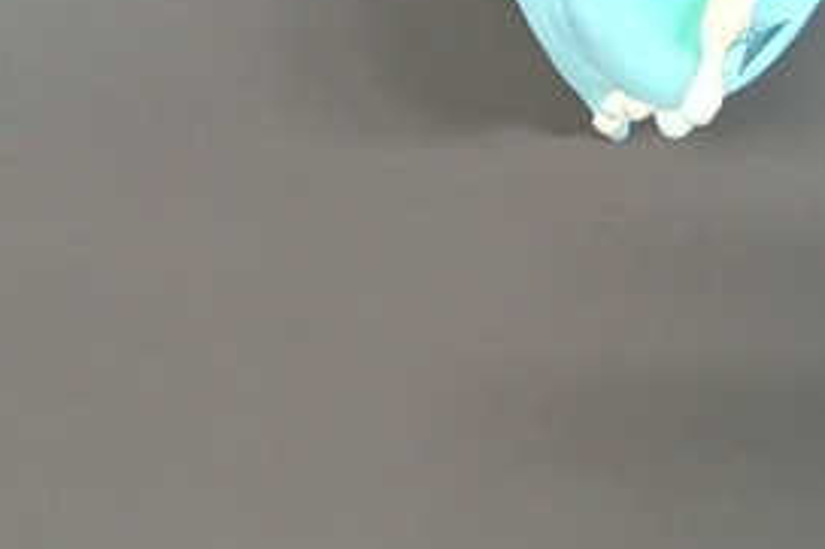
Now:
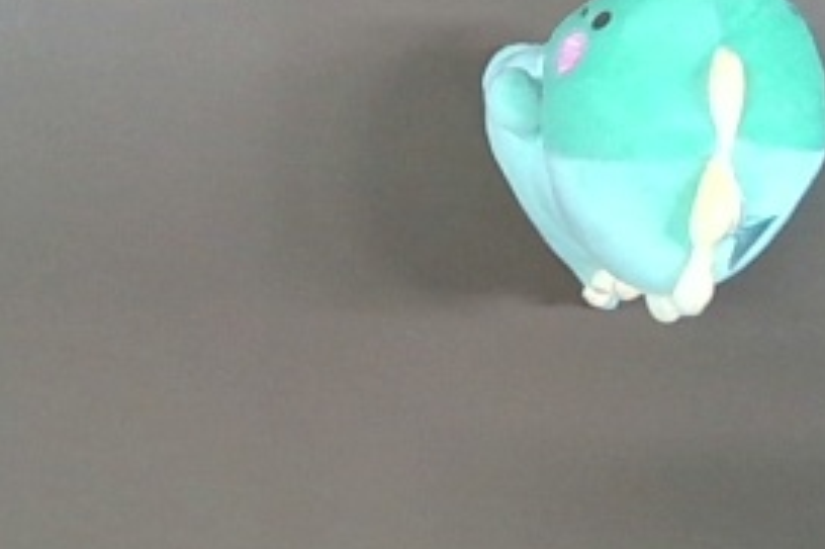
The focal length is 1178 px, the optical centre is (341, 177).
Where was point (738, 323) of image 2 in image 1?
[750, 154]
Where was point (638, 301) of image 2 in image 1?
[648, 121]
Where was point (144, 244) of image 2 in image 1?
[152, 71]
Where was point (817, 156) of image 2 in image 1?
out of view
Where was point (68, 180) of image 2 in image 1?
[76, 6]
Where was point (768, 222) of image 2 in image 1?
[782, 26]
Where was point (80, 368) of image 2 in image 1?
[90, 195]
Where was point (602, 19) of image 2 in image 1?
out of view
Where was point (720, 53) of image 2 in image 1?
out of view
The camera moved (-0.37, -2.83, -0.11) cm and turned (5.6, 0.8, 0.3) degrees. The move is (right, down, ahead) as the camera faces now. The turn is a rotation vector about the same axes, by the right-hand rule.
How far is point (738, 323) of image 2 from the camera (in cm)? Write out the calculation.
Match in image 1: (750, 154)
Lens distortion: small
Without the rotation = (750, 154) rotated by (-5.6, -0.8, -0.3) degrees = (733, 267)
Shift in y = 267 − 323 = -56 px
Pixels from centre = 267 − 177 = 90 px
Depth = (focal length × move down − pixels from centre × move ahead) / shift = (1178 × (-2.83) − 90 × (-0.11)) / (-56) = (-3333.74 − (-9.9)) / (-56) = -3323.84 / (-56) = 59.4 cm
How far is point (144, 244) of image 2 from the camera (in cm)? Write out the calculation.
Match in image 1: (152, 71)
Lens distortion: small
Without the rotation = (152, 71) rotated by (-5.6, -0.8, -0.3) degrees = (136, 187)
Shift in y = 187 − 244 = -57 px
Pixels from centre = 187 − 177 = 10 px
Depth = (focal length × move down − pixels from centre × move ahead) / shift = (1178 × (-2.83) − 10 × (-0.11)) / (-57) = (-3333.74 − (-1.1)) / (-57) = -3332.64 / (-57) = 58.5 cm
